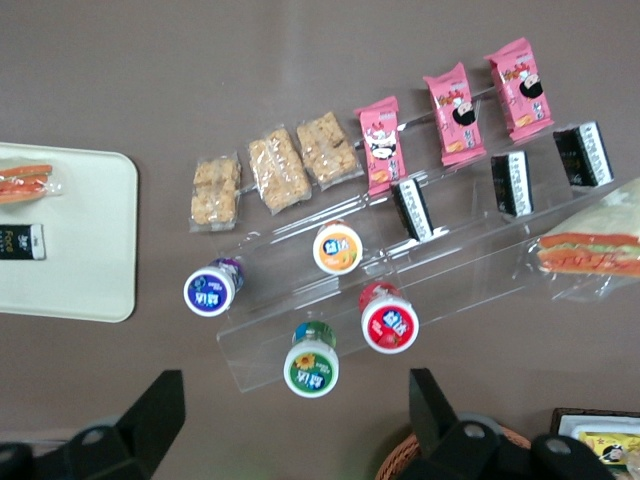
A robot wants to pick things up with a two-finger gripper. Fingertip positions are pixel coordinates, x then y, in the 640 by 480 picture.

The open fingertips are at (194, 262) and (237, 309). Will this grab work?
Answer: Yes

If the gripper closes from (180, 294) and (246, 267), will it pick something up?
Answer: Yes

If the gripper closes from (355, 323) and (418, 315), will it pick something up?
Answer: Yes

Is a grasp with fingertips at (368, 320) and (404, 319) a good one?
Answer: No

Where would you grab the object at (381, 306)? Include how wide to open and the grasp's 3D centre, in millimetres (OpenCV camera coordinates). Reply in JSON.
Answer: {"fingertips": [[352, 330], [419, 302]], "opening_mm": 75, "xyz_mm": [64, 79, 402]}

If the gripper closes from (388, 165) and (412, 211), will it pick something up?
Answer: No

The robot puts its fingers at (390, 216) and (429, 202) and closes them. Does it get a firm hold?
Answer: Yes

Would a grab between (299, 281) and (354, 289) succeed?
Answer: No

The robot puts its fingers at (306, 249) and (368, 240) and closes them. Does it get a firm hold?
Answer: Yes

